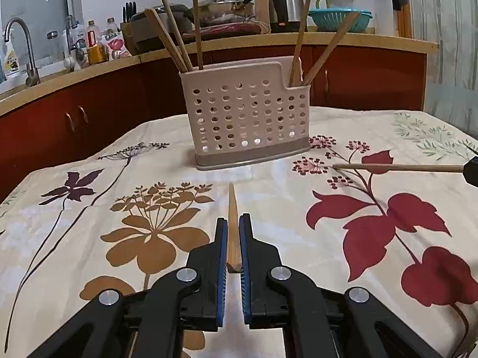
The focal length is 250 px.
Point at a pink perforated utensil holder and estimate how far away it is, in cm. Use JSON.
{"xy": [248, 117], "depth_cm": 34.8}
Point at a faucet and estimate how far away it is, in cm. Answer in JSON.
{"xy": [31, 70], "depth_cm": 86.1}
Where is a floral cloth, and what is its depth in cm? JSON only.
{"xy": [373, 223], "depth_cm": 23.0}
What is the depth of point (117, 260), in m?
0.227
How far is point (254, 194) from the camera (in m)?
0.310
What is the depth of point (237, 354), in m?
0.139
